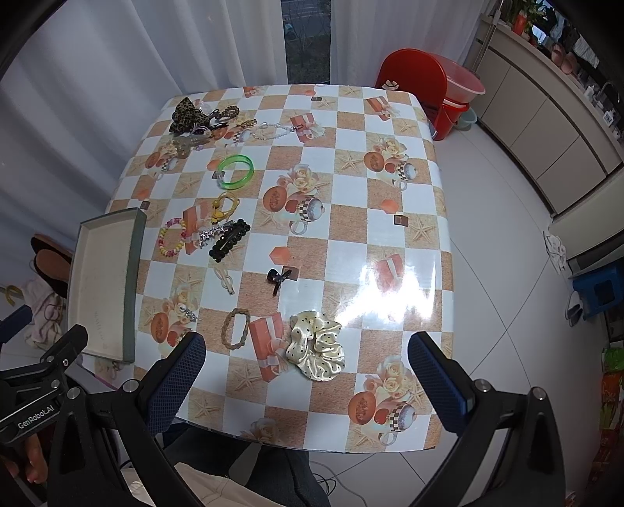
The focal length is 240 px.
Operator: Between the spot at pixel (x=392, y=221) and the scrunchie at (x=317, y=345), which is further from where the shot was taken? Tell me briefly.
Robot: The spot at pixel (x=392, y=221) is deeper.
Operator: Between the spot at pixel (x=351, y=386) and the spot at pixel (x=332, y=156), which is further from where the shot was taken? Tell me briefly.
Robot: The spot at pixel (x=332, y=156) is deeper.
Operator: Between the spot at pixel (x=326, y=264) and the spot at pixel (x=351, y=112), which is further from where the shot was taken? Tell me briefly.
Robot: The spot at pixel (x=351, y=112) is deeper.
Operator: Between the spot at pixel (x=265, y=177) and the spot at pixel (x=366, y=440), which is further from where the shot was taken? Tell me briefly.
Robot: The spot at pixel (x=265, y=177) is deeper.
Operator: Estimate the distance that separates the spot at pixel (x=392, y=221) and the spot at pixel (x=265, y=177). Tell me briefly.
Robot: They're about 241 millimetres apart.
Operator: Between the spot at pixel (x=351, y=386) and the scrunchie at (x=317, y=345), how far is it? Tell me briefly.
Robot: Roughly 86 millimetres in a straight line.
Operator: How long would a straight line from the spot at pixel (x=351, y=112) to the spot at pixel (x=366, y=440) be? Tell me briefly.
Robot: The distance is about 646 millimetres.
